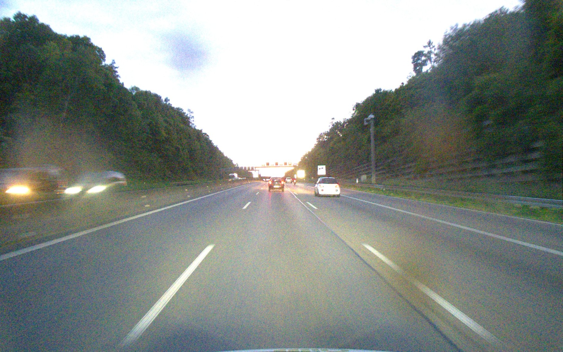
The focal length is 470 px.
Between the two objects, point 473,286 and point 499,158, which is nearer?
point 473,286

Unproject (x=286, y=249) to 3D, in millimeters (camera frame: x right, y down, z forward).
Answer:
(19, 1506, 9832)

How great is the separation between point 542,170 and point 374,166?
138 feet

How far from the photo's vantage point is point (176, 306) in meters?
5.52

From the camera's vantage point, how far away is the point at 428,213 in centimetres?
1932

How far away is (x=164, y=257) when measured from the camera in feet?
29.3

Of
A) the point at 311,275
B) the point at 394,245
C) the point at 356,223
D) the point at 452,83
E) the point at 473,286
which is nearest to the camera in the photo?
the point at 473,286

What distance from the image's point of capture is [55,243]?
10.8 metres

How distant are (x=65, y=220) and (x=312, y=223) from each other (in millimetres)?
7307

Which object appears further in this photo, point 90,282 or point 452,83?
point 452,83

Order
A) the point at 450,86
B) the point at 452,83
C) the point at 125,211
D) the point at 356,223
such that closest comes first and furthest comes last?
the point at 356,223 → the point at 125,211 → the point at 452,83 → the point at 450,86

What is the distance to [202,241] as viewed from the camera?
10.9 meters

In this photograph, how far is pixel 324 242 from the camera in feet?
36.0

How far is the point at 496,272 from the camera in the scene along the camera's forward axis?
25.0 ft

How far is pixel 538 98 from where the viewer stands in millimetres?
28965

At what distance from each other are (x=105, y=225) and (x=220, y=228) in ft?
12.1

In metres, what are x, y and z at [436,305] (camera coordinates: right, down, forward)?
(1.80, 1.51, 5.67)

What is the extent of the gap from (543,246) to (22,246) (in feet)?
37.5

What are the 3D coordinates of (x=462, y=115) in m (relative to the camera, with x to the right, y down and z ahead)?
(14.67, -4.57, 39.31)

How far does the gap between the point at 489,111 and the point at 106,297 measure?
1337 inches

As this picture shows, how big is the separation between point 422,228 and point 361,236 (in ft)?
9.21

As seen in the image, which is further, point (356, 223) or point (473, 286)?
point (356, 223)

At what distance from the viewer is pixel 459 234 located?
12498mm
